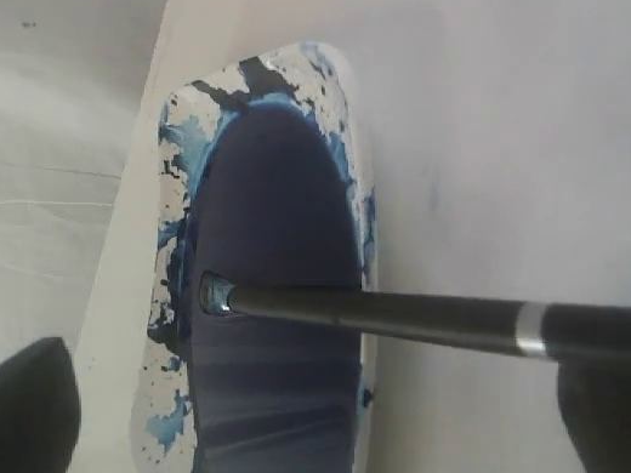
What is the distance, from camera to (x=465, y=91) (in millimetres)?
174

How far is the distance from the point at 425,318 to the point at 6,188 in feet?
2.248

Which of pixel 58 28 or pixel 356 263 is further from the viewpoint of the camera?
pixel 58 28

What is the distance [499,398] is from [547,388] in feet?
0.052

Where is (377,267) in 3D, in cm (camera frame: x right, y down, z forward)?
(2.1, 1.1, 20.6)

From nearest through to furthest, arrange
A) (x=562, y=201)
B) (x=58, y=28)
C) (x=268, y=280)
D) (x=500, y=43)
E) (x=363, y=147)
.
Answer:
(x=562, y=201)
(x=500, y=43)
(x=363, y=147)
(x=268, y=280)
(x=58, y=28)

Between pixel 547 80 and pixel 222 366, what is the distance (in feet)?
0.691

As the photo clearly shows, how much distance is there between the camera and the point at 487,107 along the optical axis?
0.166 metres

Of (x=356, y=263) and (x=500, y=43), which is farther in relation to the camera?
(x=356, y=263)

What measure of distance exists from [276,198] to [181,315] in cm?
14.2

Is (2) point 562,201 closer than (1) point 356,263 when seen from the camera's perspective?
Yes

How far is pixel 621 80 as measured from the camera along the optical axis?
13.1cm

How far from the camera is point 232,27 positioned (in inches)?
13.94

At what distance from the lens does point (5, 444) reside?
0.096 m

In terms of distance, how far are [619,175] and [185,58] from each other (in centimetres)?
36.8

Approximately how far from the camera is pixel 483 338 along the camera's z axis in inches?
4.47

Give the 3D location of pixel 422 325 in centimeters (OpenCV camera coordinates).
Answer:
(2.3, 1.9, 13.1)

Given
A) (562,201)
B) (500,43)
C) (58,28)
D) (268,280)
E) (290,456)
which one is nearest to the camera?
(562,201)

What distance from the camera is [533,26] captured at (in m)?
0.154

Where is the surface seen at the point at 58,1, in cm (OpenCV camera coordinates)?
(-23.4, -21.4, 53.9)

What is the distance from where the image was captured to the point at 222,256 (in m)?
0.314

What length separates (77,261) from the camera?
818 millimetres

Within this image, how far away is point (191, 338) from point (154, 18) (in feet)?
1.198
